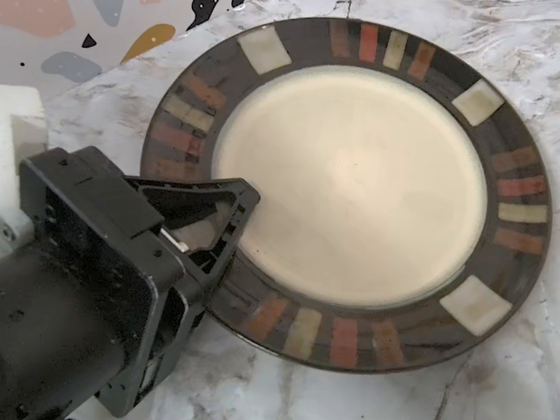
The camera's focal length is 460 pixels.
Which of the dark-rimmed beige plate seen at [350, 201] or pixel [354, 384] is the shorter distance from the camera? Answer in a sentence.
Between the dark-rimmed beige plate seen at [350, 201] and pixel [354, 384], the lens is nearest to pixel [354, 384].
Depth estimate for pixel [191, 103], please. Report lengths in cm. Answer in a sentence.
Pixel [191, 103] appears at a camera distance of 28.8 cm.
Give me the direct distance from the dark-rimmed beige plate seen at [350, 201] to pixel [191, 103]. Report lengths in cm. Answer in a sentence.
The estimated distance from pixel [191, 103] to the dark-rimmed beige plate seen at [350, 201] is 11.0 cm.
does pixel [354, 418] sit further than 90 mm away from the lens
yes
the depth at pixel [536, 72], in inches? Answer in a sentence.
Pixel [536, 72] lies at roughly 12.2 in from the camera.
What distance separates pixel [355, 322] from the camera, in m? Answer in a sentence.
From the viewpoint of this photo, pixel [355, 322] is 0.223 m away.
